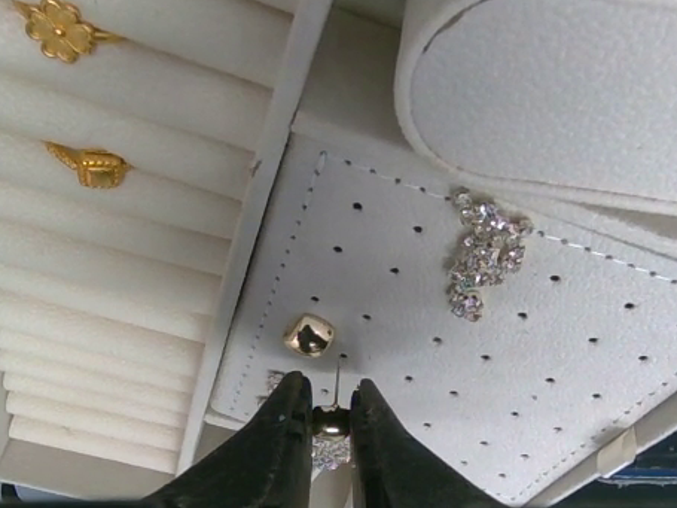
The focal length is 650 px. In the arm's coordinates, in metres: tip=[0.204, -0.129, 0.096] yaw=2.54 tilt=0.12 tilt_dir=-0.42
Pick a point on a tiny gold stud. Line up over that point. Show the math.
Tiny gold stud: at (310, 335)
Where the gripper would land: (333, 360)
Offset right in the image ≈ -0.005 m
Offset up in the image ≈ 0.010 m
Image right, in the arm's axes = (cos(yaw), sin(yaw)) = (cos(2.54), sin(2.54)) = (-0.824, 0.566)
Image up, in the arm's axes = (-sin(yaw), cos(yaw)) = (-0.566, -0.824)
Move = offset right × image right + offset up × image up = -0.005 × (-0.824, 0.566) + 0.010 × (-0.566, -0.824) = (-0.002, -0.011) m
Goal = tip + move = (0.204, -0.129) + (-0.002, -0.011) = (0.202, -0.140) m
Length of the move = √((-0.002)² + (-0.011)²) = 0.011 m
Lined up already (within 0.02 m)? 0.011 < 0.02, so yes
